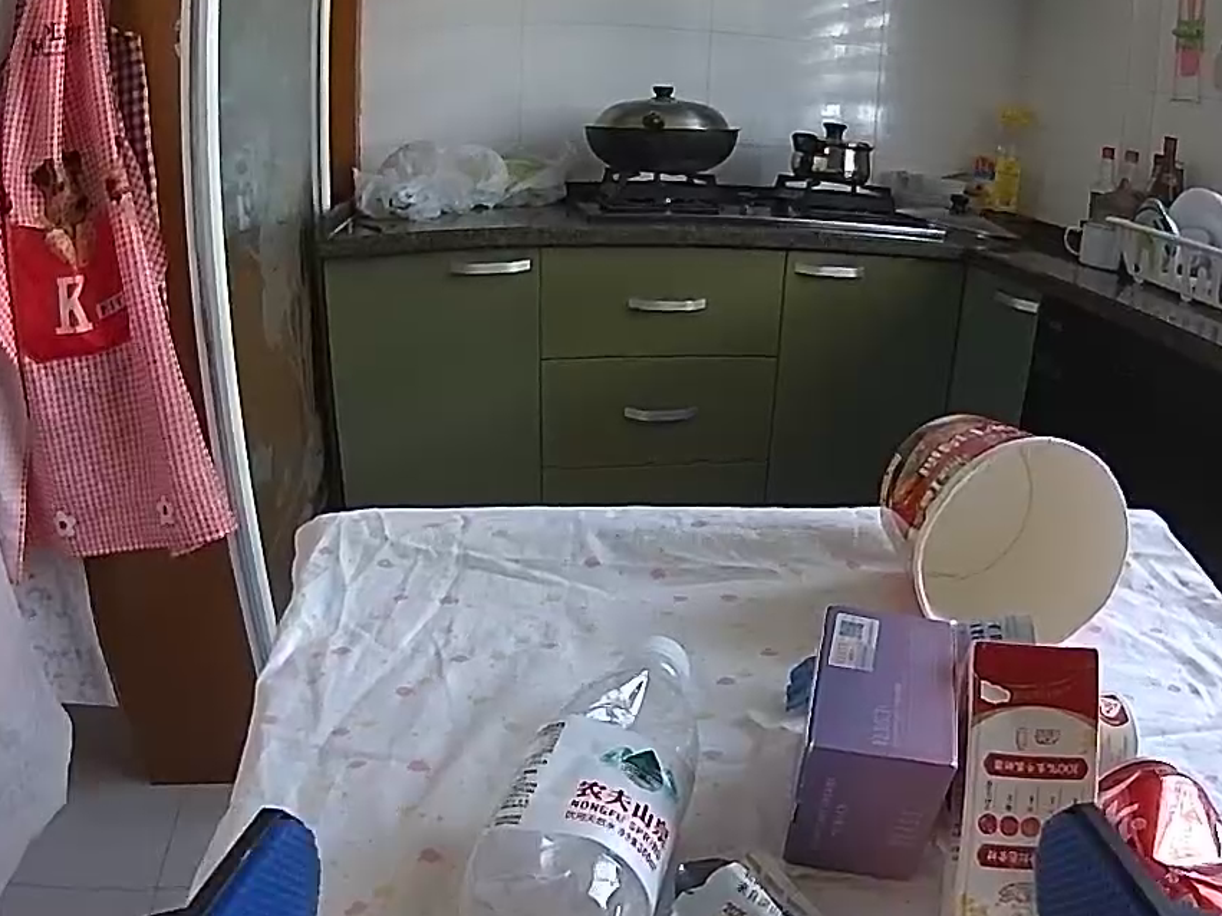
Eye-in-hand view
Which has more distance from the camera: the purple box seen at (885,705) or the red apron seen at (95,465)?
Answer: The red apron
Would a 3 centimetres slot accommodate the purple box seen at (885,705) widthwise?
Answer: No
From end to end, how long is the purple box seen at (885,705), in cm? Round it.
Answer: ~11 centimetres
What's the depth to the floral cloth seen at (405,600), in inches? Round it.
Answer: ~20 inches
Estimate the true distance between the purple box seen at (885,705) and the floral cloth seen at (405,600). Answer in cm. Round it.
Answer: ~30 centimetres
